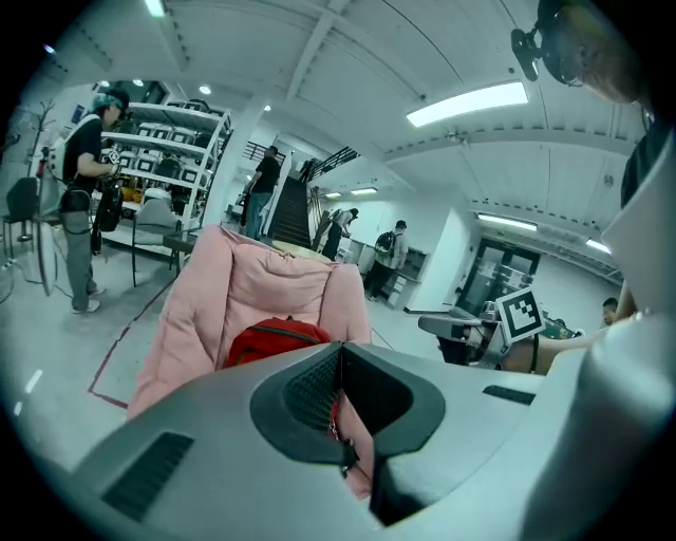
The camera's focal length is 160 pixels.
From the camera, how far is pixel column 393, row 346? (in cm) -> about 216.8cm
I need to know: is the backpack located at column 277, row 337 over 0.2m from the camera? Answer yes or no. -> yes
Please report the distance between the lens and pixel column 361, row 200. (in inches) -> about 224.4in
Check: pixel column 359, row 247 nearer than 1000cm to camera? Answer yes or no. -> yes
